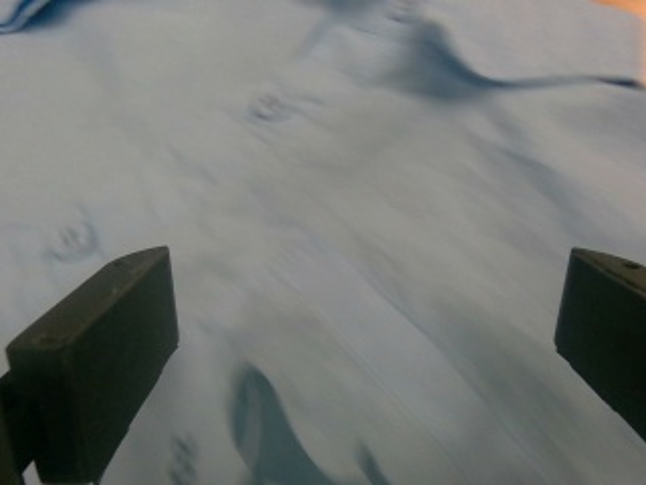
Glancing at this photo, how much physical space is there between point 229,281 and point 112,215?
4.5cm

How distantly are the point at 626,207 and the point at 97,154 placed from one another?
172 millimetres

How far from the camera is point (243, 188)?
14.1 centimetres

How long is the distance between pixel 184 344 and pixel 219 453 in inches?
1.16

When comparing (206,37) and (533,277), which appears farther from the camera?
(206,37)

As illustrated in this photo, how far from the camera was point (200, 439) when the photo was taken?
0.354 feet

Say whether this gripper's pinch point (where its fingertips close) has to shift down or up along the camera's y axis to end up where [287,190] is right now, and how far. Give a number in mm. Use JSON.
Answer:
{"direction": "up", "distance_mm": 23}

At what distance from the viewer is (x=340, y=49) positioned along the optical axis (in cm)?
16.9

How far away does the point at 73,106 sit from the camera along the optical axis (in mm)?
159

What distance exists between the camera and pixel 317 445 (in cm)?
10.7

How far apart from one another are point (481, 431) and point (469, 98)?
0.111 m

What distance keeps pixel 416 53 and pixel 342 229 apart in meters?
0.082

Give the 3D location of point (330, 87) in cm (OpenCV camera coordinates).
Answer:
(0.3, -5.6, 16.0)

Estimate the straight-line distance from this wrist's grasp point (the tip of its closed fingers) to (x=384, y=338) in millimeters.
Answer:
22

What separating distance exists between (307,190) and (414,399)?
0.227 ft

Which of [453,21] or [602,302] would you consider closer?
[602,302]

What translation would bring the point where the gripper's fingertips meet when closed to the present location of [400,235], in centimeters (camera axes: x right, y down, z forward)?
(1.4, -0.9, 2.0)

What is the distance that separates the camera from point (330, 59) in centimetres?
16.6

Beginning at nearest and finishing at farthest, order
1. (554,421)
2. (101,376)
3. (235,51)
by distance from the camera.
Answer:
(101,376) → (554,421) → (235,51)

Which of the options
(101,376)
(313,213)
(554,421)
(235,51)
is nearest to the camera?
(101,376)

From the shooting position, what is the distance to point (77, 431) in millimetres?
62

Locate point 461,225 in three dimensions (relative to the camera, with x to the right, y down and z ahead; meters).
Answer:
(0.042, -0.005, 0.133)

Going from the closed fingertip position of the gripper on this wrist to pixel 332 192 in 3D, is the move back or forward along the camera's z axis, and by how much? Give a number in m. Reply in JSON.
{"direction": "forward", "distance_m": 0.027}

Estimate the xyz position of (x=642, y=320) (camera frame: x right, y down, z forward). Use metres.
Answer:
(0.053, 0.013, 0.071)

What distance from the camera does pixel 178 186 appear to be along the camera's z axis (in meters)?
0.142

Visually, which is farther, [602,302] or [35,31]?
[35,31]

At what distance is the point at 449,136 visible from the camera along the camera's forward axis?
0.488ft
